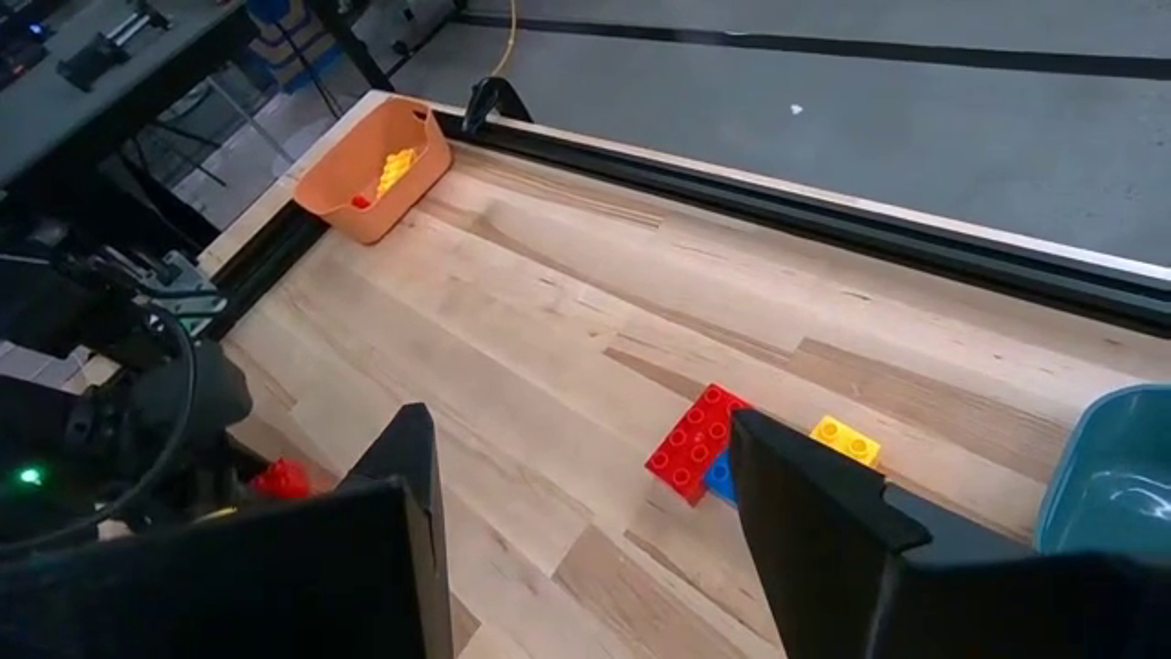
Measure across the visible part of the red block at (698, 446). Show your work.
Actual size ~ 6.2 cm
Endpoints: (670, 483), (738, 397)
Apparent size = sqrt((738 - 670)**2 + (483 - 397)**2) = 110 px
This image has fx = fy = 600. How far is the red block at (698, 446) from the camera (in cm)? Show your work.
Distance from the camera = focal length * actual size / apparent size = 600 * 6.2 / 110 = 33.8 cm
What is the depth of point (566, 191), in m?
0.534
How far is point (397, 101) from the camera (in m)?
0.635
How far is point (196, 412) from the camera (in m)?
0.354
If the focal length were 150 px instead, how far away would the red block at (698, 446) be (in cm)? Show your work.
Distance from the camera = focal length * actual size / apparent size = 150 * 6.2 / 110 = 8.5 cm
